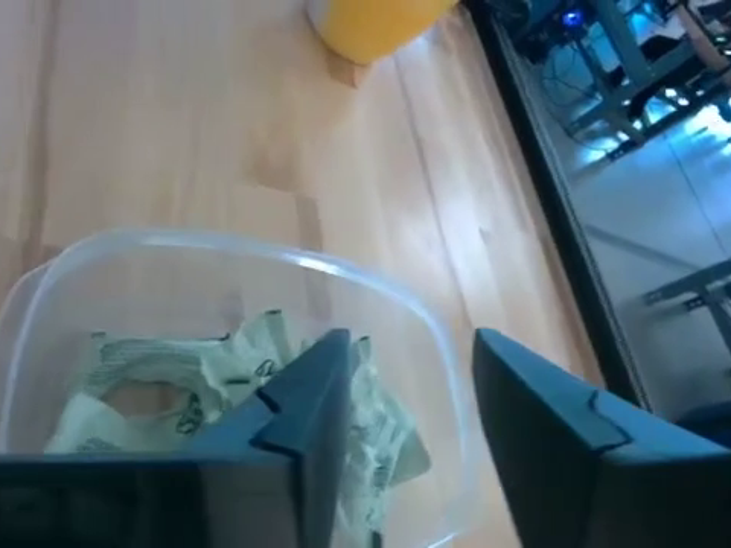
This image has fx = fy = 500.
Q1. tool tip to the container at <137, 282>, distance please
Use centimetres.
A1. 11.7 cm

